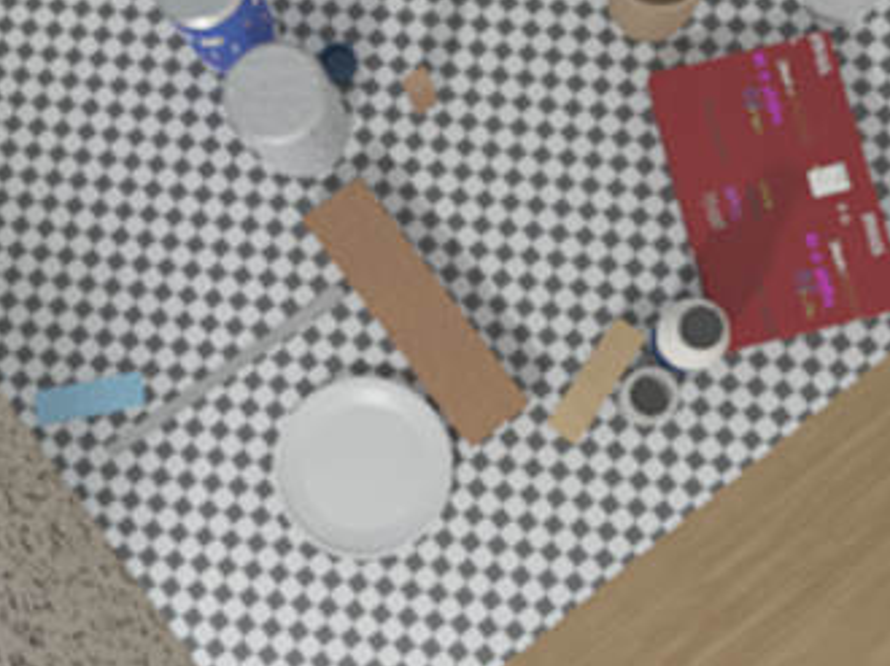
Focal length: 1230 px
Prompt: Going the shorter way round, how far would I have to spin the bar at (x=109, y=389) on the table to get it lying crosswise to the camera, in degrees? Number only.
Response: 11

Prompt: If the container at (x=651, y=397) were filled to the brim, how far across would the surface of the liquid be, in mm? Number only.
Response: 31

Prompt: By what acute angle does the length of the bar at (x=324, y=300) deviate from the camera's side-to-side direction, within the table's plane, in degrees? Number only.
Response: 35

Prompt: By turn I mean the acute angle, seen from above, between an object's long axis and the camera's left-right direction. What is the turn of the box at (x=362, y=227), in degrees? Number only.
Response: 53

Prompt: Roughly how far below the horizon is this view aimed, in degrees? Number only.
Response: 83

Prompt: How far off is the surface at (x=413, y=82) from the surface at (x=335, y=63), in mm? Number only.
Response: 93

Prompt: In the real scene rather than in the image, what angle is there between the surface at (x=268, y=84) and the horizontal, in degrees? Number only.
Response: 0

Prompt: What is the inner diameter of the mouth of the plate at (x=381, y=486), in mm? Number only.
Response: 127

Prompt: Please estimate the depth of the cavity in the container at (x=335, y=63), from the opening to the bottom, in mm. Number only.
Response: 10

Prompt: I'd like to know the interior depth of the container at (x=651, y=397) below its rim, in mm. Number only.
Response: 50

